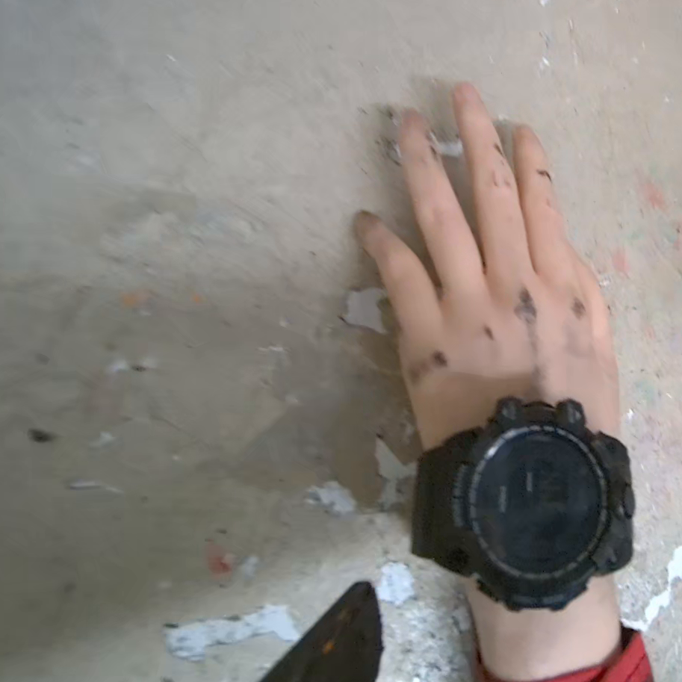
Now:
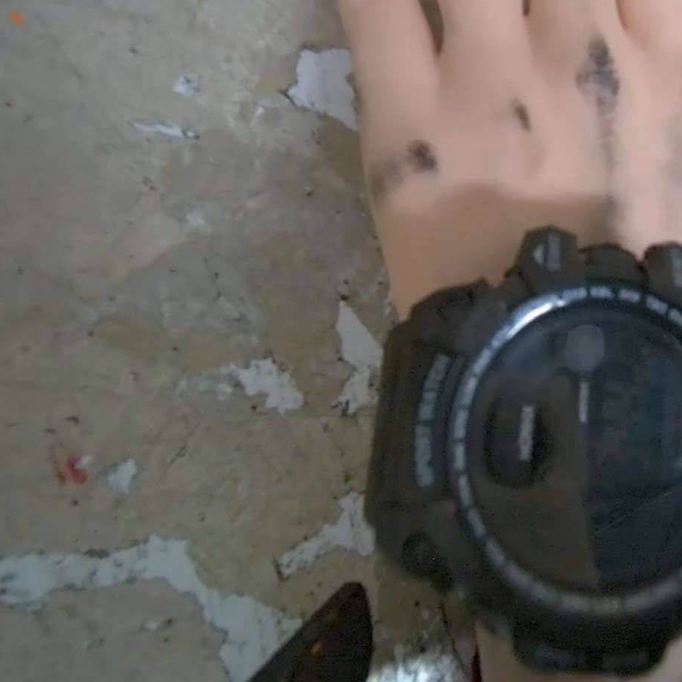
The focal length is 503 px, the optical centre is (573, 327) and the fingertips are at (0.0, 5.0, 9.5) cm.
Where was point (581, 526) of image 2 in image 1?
[532, 541]
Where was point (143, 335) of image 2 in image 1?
[263, 474]
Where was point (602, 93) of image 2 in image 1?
[527, 316]
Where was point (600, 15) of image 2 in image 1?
[523, 274]
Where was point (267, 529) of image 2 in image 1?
[336, 592]
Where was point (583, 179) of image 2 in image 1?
[522, 362]
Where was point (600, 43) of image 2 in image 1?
[524, 291]
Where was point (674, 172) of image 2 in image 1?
[570, 349]
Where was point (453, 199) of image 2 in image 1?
[456, 378]
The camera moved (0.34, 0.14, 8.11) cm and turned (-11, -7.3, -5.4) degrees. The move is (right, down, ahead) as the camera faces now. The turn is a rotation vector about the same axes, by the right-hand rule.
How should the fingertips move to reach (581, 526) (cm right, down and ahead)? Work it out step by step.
Same point in image 1: (532, 541)
Lens distortion: small, but non-square pixels can throw off triangulation
Depth by eye ≈ 6.8 cm
Right of the camera ≈ 0.1 cm
Down from the camera ≈ 2.5 cm
Offset = (right, down, depth) − fingertips = (0.1, 2.5, 6.8) − (0.0, 5.0, 9.5) = (0.1, -2.5, -2.7) cm
Between the fingers? no
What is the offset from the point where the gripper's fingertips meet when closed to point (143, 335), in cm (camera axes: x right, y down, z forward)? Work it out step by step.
Same point in image 1: (263, 474)
Lens distortion: small
Without the rotation = (263, 474) rotated by (11, 7.3, 5.4) degrees = (346, 344)
Parallax in x = 346 − 143 = 203 px
Pixels from centre = 346 − 573 = -227 px
Depth = (focal length × move right − pixels from centre × move ahead) / parallax = (503 × 0.34 − (-227) × 8.11) / 203 = (171.02 − (-1840.97)) / 203 = 2011.99 / 203 = 9.9 cm
Right of the camera = (x − centre x) × depth / focal length = (143 − 573) × 9.9 / 503 = -8.5 cm
Down from the camera = (y − centre y) × depth / focal length = (335 − 327) × 9.9 / 503 = 0.2 cm
Offset = (right, down, depth) − fingertips = (-8.5, 0.2, 9.9) − (0.0, 5.0, 9.5) = (-8.5, -4.8, 0.4) cm
Between the fingers? no
